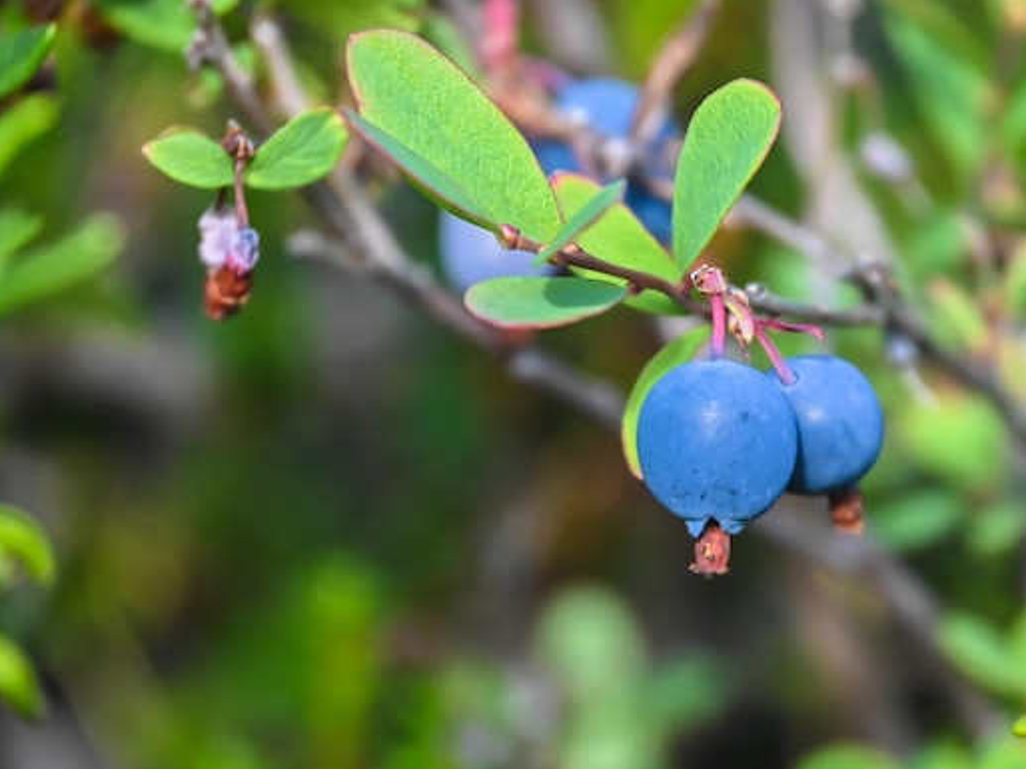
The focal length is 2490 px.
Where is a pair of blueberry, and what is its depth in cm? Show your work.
Location: (755, 436)
Edge pixels: (639, 458), (881, 412)
Size in pixels = sqrt((881 - 639)^2 + (458 - 412)^2) = 246 px
True size: about 1.2 cm
Depth = focal length * true size / size in pixels = 2490 * 1.2 / 246 = 12.1 cm
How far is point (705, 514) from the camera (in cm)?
12.2
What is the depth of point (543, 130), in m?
0.17
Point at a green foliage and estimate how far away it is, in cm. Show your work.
Location: (448, 134)
Edge pixels: (350, 40), (551, 236)
Size in pixels = sqrt((551 - 350)^2 + (236 - 40)^2) = 281 px
True size: about 1.4 cm
Depth = focal length * true size / size in pixels = 2490 * 1.4 / 281 = 12.4 cm
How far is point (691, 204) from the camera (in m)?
0.12
